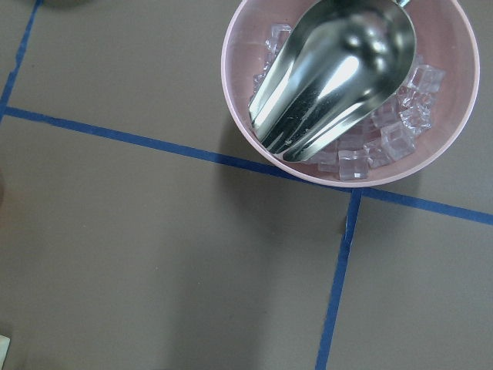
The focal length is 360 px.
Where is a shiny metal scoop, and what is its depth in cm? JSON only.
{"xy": [347, 57], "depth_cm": 29.5}
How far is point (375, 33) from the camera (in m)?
0.287
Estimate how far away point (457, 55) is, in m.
0.292
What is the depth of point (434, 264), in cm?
34.3
